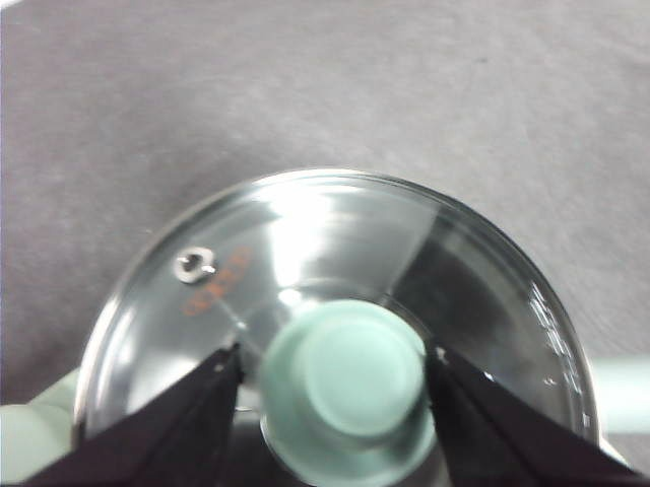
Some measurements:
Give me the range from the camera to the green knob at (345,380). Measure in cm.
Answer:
10.3
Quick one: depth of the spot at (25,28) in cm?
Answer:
37.4
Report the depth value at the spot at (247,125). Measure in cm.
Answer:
35.1
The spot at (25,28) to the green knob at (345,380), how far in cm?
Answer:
42.3
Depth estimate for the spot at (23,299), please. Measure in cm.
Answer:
29.1
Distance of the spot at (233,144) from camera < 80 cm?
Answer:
Yes
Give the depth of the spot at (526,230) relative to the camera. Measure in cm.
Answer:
33.3
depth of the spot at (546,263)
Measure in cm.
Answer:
32.4
